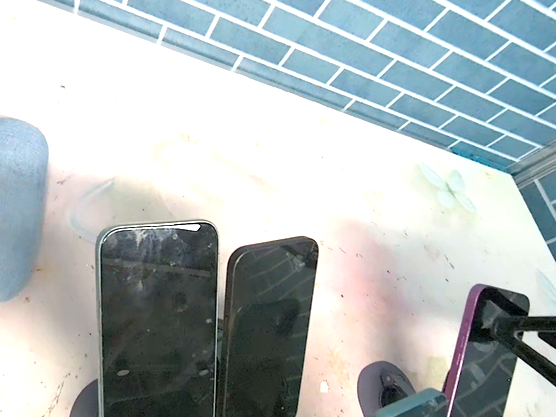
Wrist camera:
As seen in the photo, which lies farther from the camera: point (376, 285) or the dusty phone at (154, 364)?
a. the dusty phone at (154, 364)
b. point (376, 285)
b
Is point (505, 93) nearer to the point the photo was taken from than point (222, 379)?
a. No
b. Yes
a
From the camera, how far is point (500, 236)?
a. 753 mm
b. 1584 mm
a
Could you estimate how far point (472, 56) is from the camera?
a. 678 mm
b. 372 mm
a
